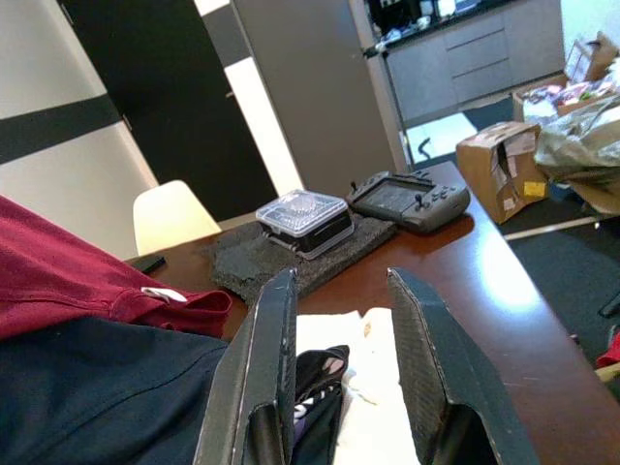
Question: What depth does the camera see the black mat seen at x=292, y=257 at (centimetres)? Number only.
Answer: 57.4

Question: Tell me the distance from the viewpoint to the surface at x=15, y=242. Measure in centimetres. Number only.
Answer: 28.9

Question: If you measured straight from the surface at x=592, y=70 to the surface at x=121, y=363 with a ruler, what would you get (centimetres)? Number only.
Answer: 231.5

Question: how far is the surface at x=543, y=113 from the black mat seen at x=292, y=257 in real life
Measure in centimetres. Number only.
Answer: 177.1

Question: the surface at x=592, y=70 or the surface at x=39, y=413 nearer to camera
Answer: surface at x=39, y=413

Question: Depth estimate for the surface at x=33, y=361, please. Measure in centimetres. Number only.
Answer: 25.1

Question: What's the camera's distance to the surface at x=399, y=279 (centimetres)? Number only.
Answer: 10.0

